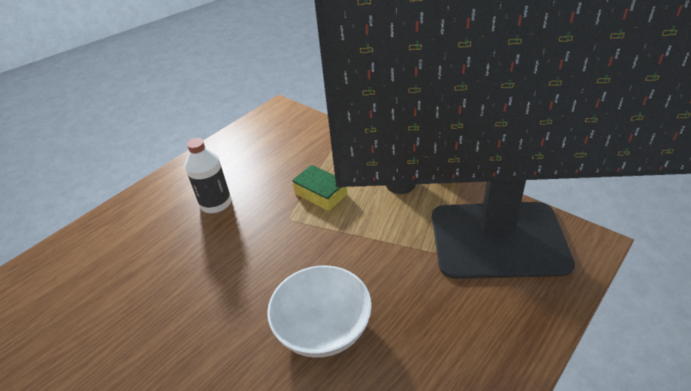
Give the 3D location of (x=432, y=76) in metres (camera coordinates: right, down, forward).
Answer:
(0.115, -0.158, 0.653)

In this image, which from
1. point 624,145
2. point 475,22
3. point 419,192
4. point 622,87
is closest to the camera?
point 475,22

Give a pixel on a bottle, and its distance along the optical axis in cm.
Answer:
(207, 177), 91.8 cm

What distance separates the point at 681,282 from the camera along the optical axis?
1794 millimetres

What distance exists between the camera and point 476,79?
0.654 metres

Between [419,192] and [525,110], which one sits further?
[419,192]

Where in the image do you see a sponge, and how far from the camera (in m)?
(319, 187), 0.950 m

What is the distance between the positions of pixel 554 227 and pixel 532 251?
73 millimetres

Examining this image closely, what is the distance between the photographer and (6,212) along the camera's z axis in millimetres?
2370

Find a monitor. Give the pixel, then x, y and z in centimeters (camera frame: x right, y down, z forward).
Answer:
[504, 109], at (22.1, -11.9, 68.4)

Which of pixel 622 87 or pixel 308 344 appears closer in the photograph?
pixel 622 87

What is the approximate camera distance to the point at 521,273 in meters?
0.799

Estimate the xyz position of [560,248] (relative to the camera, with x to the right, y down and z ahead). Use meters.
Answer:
(0.362, 0.089, 0.831)

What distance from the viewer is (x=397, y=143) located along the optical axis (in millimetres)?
728

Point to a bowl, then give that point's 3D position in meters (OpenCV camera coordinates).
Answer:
[319,310], at (-0.041, 0.183, 0.782)

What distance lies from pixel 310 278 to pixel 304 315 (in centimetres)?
5.9

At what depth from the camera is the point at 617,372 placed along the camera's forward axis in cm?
156.3

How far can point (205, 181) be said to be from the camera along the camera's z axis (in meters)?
0.921

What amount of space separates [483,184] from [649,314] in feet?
3.770

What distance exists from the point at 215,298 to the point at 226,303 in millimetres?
23

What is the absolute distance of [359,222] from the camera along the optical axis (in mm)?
924
